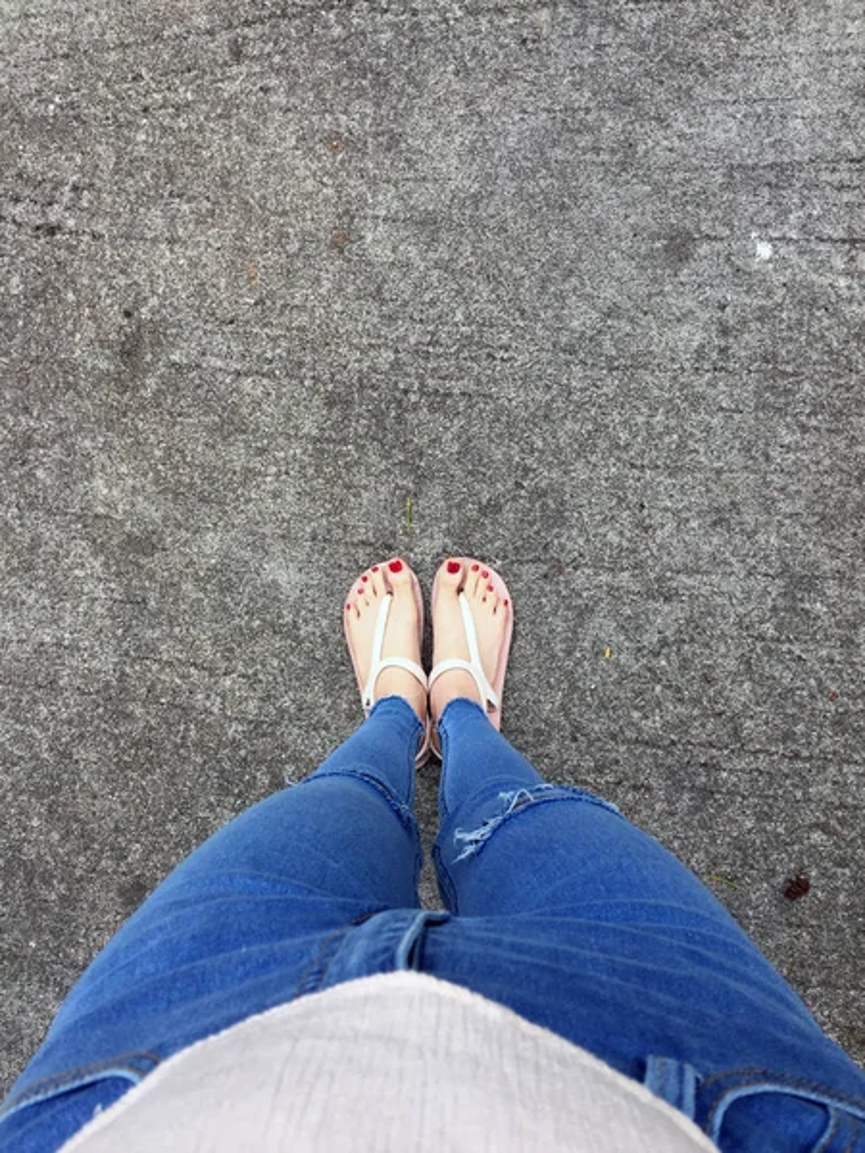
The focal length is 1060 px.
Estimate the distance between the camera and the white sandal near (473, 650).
about 1195 millimeters
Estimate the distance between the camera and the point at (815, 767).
about 1131 millimeters
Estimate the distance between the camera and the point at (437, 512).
about 1180 millimeters
